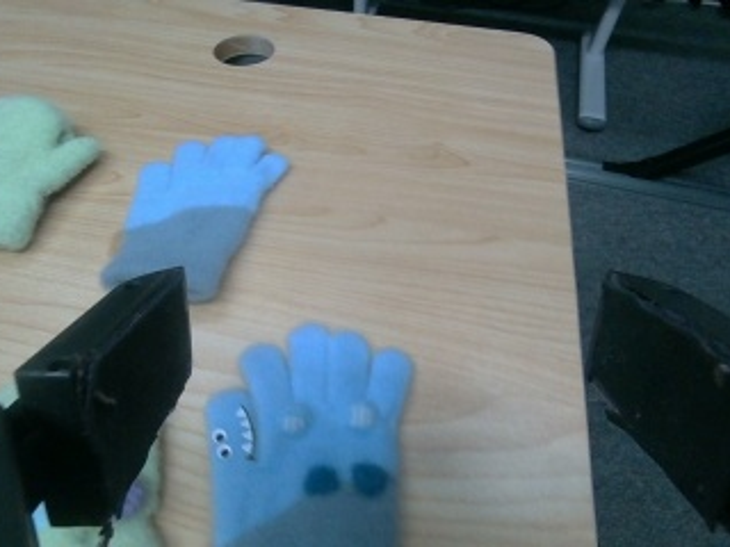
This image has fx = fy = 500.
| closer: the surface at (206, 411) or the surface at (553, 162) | The surface at (206, 411) |
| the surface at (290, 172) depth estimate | 309 millimetres |
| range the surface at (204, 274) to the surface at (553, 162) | 229 millimetres |
